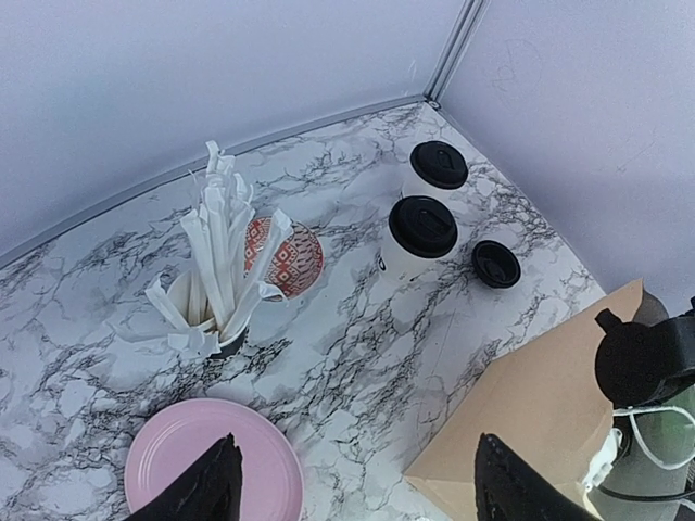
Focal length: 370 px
(1) left shift needed to align gripper with the black lid @ (420, 223)? (yes/no)
Solution: no
(2) Going 200 millimetres along the direction the fingers point: short of the black lid @ (420, 223) still? (yes/no)
Solution: yes
